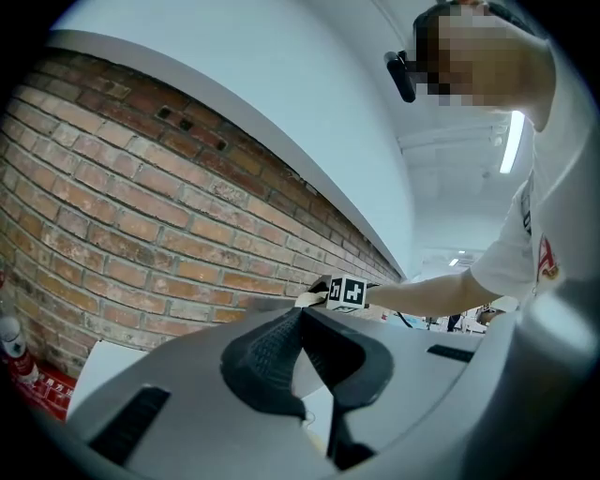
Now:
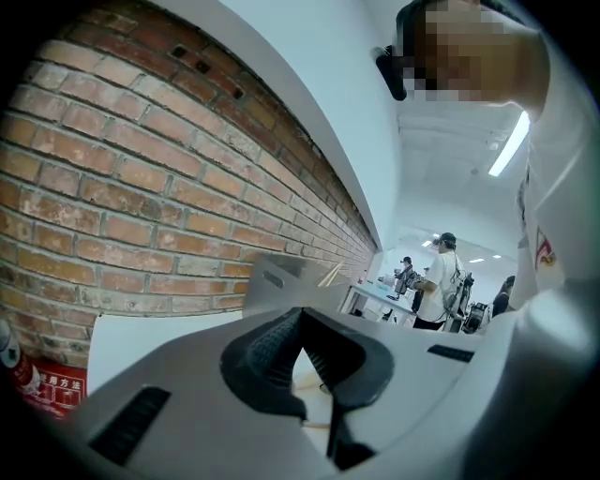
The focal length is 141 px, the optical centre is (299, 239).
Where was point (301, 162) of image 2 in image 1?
[294, 202]
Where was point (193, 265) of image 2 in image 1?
[185, 309]
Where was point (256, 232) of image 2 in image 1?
[249, 277]
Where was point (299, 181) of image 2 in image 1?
[294, 221]
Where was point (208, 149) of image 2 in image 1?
[195, 200]
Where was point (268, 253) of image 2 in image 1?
[265, 298]
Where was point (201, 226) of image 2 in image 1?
[191, 272]
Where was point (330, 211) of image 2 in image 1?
[336, 247]
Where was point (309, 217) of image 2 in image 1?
[311, 256]
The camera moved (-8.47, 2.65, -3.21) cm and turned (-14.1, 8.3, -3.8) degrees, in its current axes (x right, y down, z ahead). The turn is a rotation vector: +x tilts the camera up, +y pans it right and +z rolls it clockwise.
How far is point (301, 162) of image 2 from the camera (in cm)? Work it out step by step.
In image 1: (294, 202)
Lens distortion: small
Corrected for the turn = (294, 202) rotated by (14.1, -8.3, 3.8) degrees = (276, 159)
Disparity in x = 276 - 301 = -25 px
Pixels from centre = 276 - 299 = -23 px
Depth = (focal length * move right - pixels from centre * move ahead) / disparity = (141 * (-8.47) - (-23) * (-3.21)) / (-25) = (-1194.27 - 73.83) / (-25) = -1268.1 / (-25) = 50.7 cm
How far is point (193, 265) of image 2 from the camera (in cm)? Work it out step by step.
In image 1: (185, 309)
Lens distortion: too large to triangulate
Depth ≈ 31.7 cm
